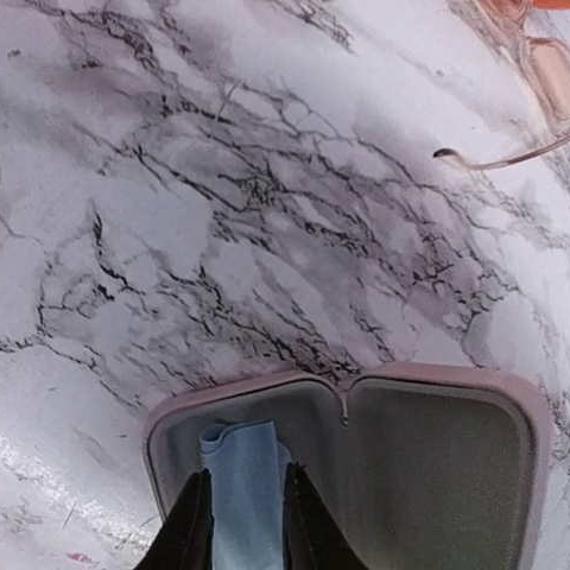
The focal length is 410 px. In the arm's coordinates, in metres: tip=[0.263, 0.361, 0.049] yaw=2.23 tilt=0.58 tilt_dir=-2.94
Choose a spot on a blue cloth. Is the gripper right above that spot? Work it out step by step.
Blue cloth: at (244, 456)
Spot straight below the gripper: (215, 445)
Offset right in the picture: about 0.009 m
Offset up in the picture: about -0.005 m
Picture right, in the arm's axes = (cos(yaw), sin(yaw)) = (cos(2.23), sin(2.23)) = (-0.612, 0.790)
Picture up, in the arm's axes = (-sin(yaw), cos(yaw)) = (-0.790, -0.612)
Move = offset right * picture right + offset up * picture up = 0.009 * (-0.612, 0.790) + (-0.005) * (-0.790, -0.612) = (-0.002, 0.010) m
New position = tip + move = (0.263, 0.361) + (-0.002, 0.010) = (0.261, 0.371) m
Length of the move = sqrt((-0.002)^2 + 0.010^2) = 0.010 m
Lined up (within 0.02 m)? 0.010 < 0.02, so yes
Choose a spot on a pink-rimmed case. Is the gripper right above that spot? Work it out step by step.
Pink-rimmed case: at (423, 456)
Spot straight below the gripper: (215, 445)
Offset right in the picture: about 0.055 m
Offset up in the picture: about 0.001 m
Picture right, in the arm's axes = (cos(yaw), sin(yaw)) = (cos(2.23), sin(2.23)) = (-0.612, 0.790)
Picture up, in the arm's axes = (-sin(yaw), cos(yaw)) = (-0.790, -0.612)
Move = offset right * picture right + offset up * picture up = 0.055 * (-0.612, 0.790) + 0.001 * (-0.790, -0.612) = (-0.034, 0.043) m
New position = tip + move = (0.263, 0.361) + (-0.034, 0.043) = (0.229, 0.404) m
Length of the move = sqrt((-0.034)^2 + 0.043^2) = 0.055 m
Lined up (within 0.02 m)? 0.055 >= 0.02, so no
